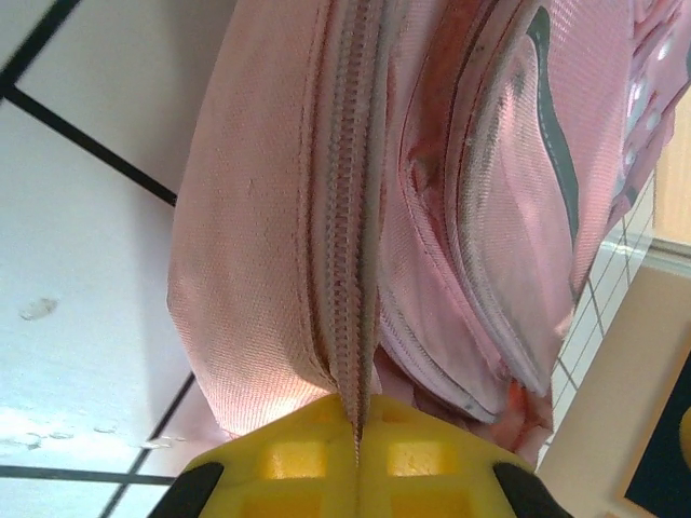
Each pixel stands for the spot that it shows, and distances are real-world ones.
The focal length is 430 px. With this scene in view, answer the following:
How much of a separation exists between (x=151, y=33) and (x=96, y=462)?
147 mm

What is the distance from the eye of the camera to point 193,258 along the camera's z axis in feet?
0.366

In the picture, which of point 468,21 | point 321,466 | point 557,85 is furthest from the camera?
point 557,85

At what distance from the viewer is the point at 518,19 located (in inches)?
4.21

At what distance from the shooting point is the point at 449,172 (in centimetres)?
11.7

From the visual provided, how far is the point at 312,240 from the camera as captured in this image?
8.5 centimetres

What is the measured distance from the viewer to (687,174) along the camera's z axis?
0.589 meters

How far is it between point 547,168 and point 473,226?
4.6 cm

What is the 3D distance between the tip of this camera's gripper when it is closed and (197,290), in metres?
0.052

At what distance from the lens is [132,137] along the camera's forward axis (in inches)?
5.06

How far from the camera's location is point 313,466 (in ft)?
0.237

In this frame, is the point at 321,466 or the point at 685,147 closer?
the point at 321,466

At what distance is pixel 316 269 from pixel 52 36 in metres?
0.094

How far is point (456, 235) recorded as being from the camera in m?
0.124

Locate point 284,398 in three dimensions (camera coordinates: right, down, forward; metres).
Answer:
(-0.015, 0.034, 0.107)

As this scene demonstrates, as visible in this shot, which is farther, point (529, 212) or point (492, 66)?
point (529, 212)

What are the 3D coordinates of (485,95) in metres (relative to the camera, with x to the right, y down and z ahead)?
(0.037, -0.043, 0.110)

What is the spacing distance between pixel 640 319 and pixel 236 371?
85.0 centimetres

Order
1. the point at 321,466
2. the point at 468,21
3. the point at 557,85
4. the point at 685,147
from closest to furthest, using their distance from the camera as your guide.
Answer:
the point at 321,466
the point at 468,21
the point at 557,85
the point at 685,147

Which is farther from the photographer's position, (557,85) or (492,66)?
(557,85)

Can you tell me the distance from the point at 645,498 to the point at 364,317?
0.809 metres

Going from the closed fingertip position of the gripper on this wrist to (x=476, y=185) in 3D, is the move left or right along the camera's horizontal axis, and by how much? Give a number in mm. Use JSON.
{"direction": "right", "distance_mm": 35}

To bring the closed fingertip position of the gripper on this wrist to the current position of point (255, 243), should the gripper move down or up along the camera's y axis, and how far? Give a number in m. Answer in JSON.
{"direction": "up", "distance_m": 0.038}

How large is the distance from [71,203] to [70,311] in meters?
0.034

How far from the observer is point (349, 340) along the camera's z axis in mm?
83

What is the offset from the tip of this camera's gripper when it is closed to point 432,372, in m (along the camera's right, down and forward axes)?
(0.028, 0.002, 0.046)

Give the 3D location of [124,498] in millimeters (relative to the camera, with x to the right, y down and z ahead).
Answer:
(-86, 93, 167)
